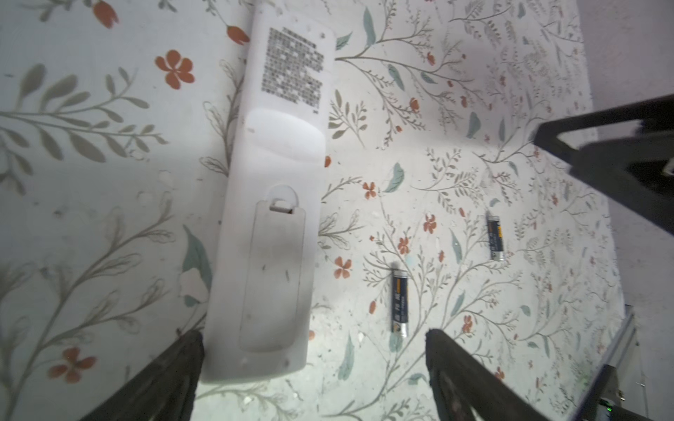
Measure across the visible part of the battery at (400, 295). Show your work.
Actual span ≈ 4.4 cm
Endpoints: (400, 269), (400, 335)
Apparent span = 335 − 269 = 66 px
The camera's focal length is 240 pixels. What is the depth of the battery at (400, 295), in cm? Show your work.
Depth = focal length × actual span / apparent span = 240 × 4.4 / 66 = 16.0 cm
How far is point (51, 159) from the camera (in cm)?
9.1
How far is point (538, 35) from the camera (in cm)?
34.8
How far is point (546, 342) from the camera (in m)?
0.286
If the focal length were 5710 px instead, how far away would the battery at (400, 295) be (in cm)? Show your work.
Depth = focal length × actual span / apparent span = 5710 × 4.4 / 66 = 380.7 cm
